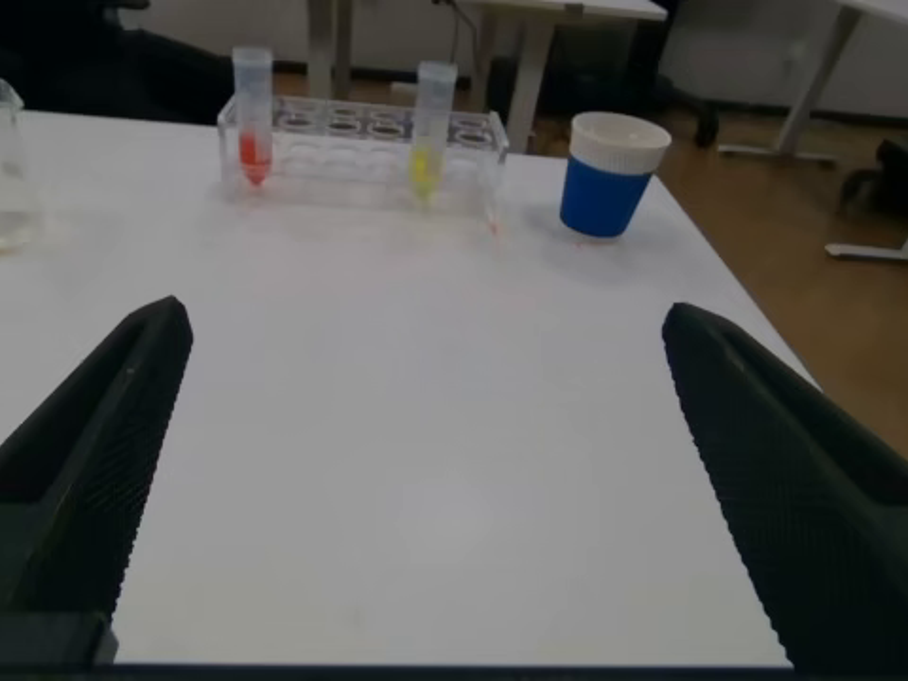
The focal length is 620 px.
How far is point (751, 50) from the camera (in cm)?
320.8
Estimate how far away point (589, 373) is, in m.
0.398
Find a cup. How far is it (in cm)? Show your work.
Position in the image: (619, 142)
Endpoints: (607, 237), (623, 117)
Apparent span = √((623 - 607)² + (237 - 117)²) = 121 px
True span ≈ 9.9 cm
Distance from the camera = focal length × true span / apparent span = 620 × 9.9 / 121 = 50.7 cm
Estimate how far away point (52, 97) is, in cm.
103.5
